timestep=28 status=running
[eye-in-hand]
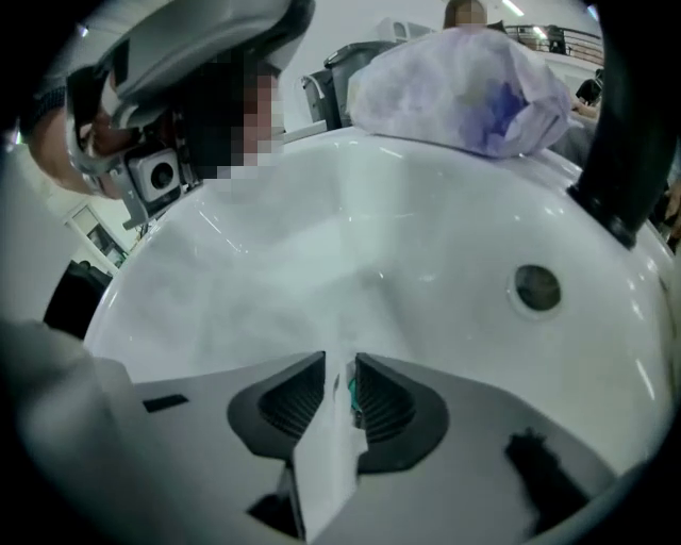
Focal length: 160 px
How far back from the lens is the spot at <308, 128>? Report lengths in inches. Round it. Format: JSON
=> {"result_in": 24}
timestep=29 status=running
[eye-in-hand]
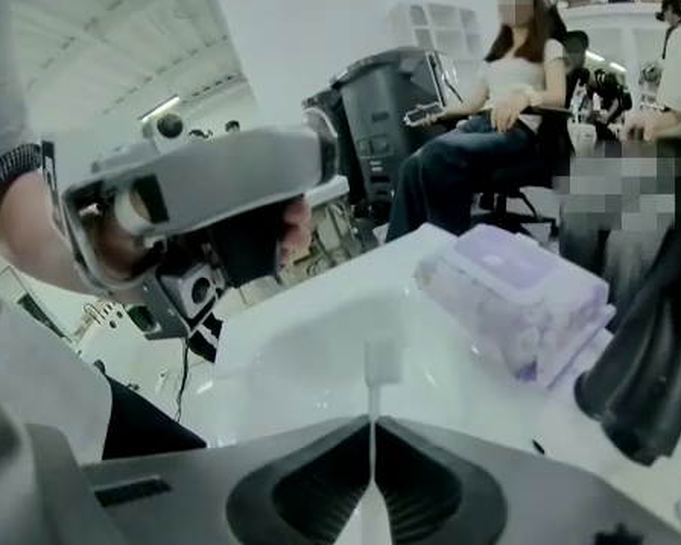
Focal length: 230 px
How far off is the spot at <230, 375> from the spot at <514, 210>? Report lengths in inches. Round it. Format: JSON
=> {"result_in": 50}
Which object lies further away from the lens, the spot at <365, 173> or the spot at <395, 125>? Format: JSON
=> {"result": "spot at <365, 173>"}
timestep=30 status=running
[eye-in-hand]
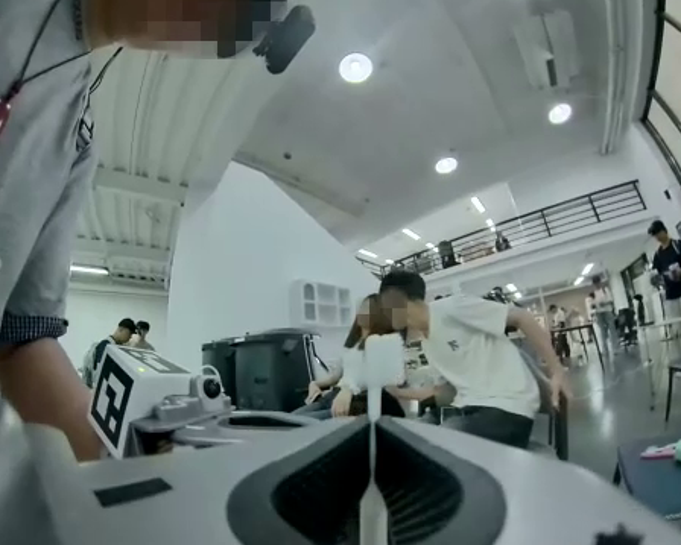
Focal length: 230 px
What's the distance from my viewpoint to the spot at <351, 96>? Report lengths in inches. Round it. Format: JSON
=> {"result_in": 158}
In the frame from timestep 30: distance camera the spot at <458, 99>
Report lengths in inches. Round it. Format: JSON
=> {"result_in": 148}
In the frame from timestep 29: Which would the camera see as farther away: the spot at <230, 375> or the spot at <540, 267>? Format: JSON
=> {"result": "spot at <230, 375>"}
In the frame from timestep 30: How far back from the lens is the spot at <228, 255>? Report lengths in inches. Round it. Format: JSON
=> {"result_in": 104}
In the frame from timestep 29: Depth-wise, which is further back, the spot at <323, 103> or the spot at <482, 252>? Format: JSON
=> {"result": "spot at <323, 103>"}
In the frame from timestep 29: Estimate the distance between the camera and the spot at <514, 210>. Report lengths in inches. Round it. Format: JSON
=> {"result_in": 36}
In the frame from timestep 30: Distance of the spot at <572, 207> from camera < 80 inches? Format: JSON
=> {"result": false}
